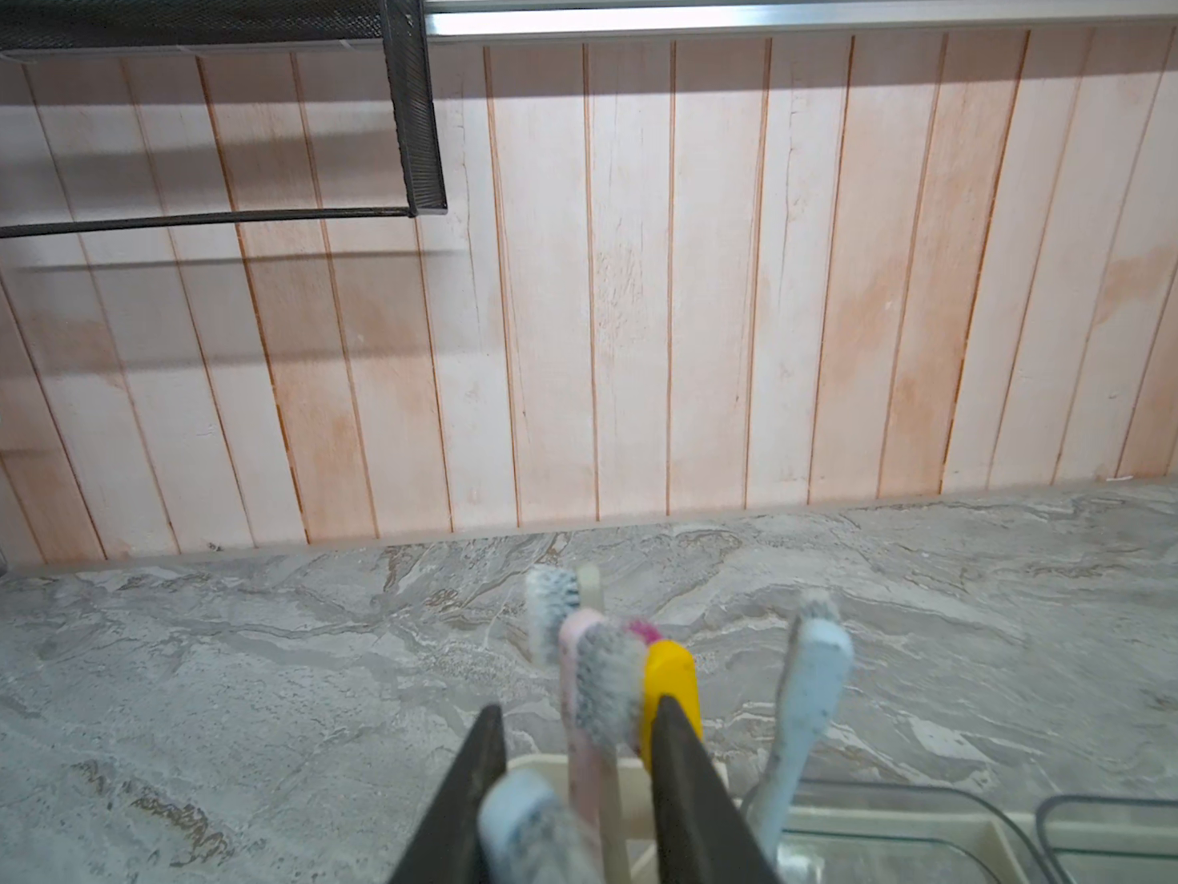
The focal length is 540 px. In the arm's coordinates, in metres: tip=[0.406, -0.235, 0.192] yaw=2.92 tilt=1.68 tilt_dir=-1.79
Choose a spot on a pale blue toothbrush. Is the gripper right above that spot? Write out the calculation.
Pale blue toothbrush: at (528, 826)
Going straight down, the gripper lands at: (579, 719)
Error right in the picture ≈ -0.006 m
Error up in the picture ≈ -0.027 m
Picture right, in the arm's axes = (cos(yaw), sin(yaw)) = (cos(2.92), sin(2.92)) = (-0.976, 0.220)
Picture up, in the arm's axes = (-sin(yaw), cos(yaw)) = (-0.220, -0.976)
Move = error right × picture right + error up × picture up = -0.006 × (-0.976, 0.220) + (-0.027) × (-0.220, -0.976) = (0.012, 0.025) m
Goal = tip + move = (0.406, -0.235) + (0.012, 0.025) = (0.418, -0.210) m
Length of the move = √(0.012² + 0.025²) = 0.028 m
Lined up (within 0.02 m)? 0.028 ≥ 0.02, so no
